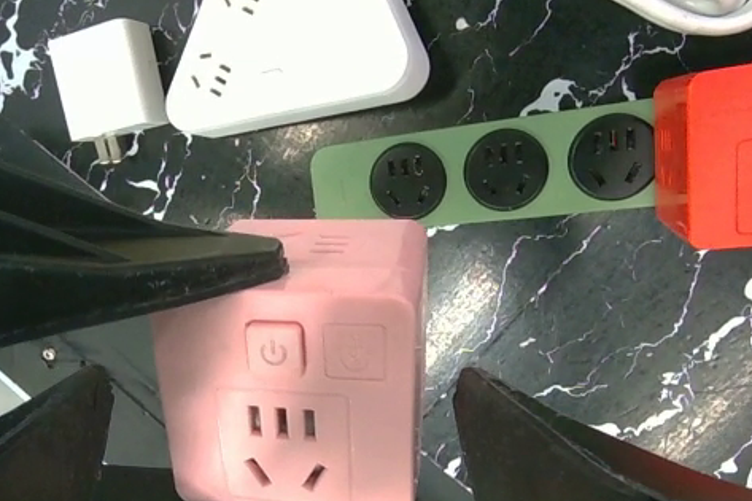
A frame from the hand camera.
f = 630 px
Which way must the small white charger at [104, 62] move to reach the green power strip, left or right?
right
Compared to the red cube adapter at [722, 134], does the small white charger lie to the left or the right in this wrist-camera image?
left
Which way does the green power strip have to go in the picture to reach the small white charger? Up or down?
up
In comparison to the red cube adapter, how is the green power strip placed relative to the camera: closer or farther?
farther
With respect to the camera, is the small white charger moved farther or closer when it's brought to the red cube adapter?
closer
